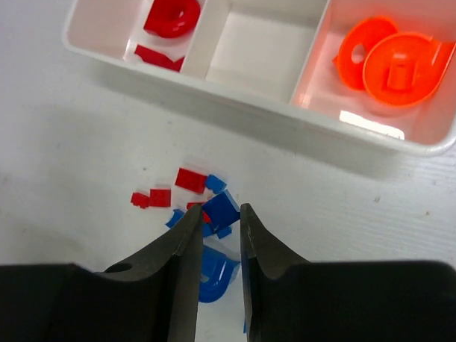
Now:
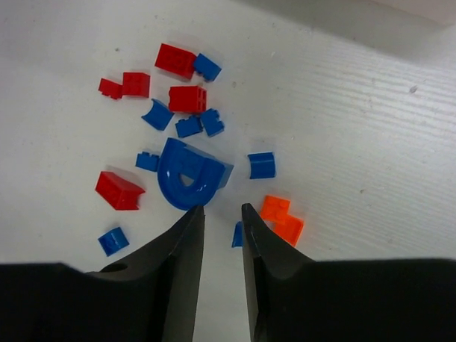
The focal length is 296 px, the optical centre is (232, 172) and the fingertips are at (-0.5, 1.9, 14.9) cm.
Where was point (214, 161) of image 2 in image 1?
[225, 261]
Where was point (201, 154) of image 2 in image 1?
[214, 255]
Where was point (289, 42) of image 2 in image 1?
[277, 163]
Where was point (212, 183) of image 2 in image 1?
[224, 277]
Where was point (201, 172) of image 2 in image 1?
[216, 269]
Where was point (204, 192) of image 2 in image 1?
[218, 286]
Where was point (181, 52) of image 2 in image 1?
[195, 174]
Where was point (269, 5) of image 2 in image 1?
[260, 136]
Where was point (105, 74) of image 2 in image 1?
[135, 188]
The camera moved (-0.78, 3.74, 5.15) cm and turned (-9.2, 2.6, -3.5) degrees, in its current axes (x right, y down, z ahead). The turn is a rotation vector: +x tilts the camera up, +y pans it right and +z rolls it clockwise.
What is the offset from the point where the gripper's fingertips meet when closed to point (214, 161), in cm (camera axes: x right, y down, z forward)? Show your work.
Same point in image 1: (225, 261)
Lens distortion: small
With the camera's turn undone = (225, 261) rotated by (9.2, -2.6, 3.5) degrees = (208, 210)
Parallax in y = 210 - 161 = 49 px
Pixels from centre = 210 - 172 = 38 px
Depth = (focal length · move down - pixels from centre · move ahead) / parallax = (296 · 3.74 - 38 · 5.15) / 49 = (1107.04 - 195.7) / 49 = 911.34 / 49 = 18.6 cm
Right of the camera = (x - centre x) · depth / focal length = (214 - 232) · 18.6 / 296 = -1.1 cm
Down from the camera = (y - centre y) · depth / focal length = (161 - 172) · 18.6 / 296 = -0.7 cm
Offset = (right, down, depth) - fingertips = (-1.1, -0.7, 18.6) - (-0.5, 1.9, 14.9) = (-0.6, -2.6, 3.7) cm
If I closed now, would that point be between the fingertips? no
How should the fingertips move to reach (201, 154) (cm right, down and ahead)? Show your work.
Same point in image 1: (214, 255)
Lens distortion: small
With the camera's turn undone = (214, 255) rotated by (9.2, -2.6, 3.5) degrees = (198, 204)
Parallax in y = 204 - 154 = 50 px
Pixels from centre = 204 - 172 = 32 px
Depth = (focal length · move down - pixels from centre · move ahead) / parallax = (296 · 3.74 - 32 · 5.15) / 50 = (1107.04 - 164.8) / 50 = 942.24 / 50 = 18.8 cm
Right of the camera = (x - centre x) · depth / focal length = (201 - 232) · 18.8 / 296 = -2.0 cm
Down from the camera = (y - centre y) · depth / focal length = (154 - 172) · 18.8 / 296 = -1.1 cm
Offset = (right, down, depth) - fingertips = (-2.0, -1.1, 18.8) - (-0.5, 1.9, 14.9) = (-1.5, -3.0, 3.9) cm
If I closed now, would that point be between the fingertips? no
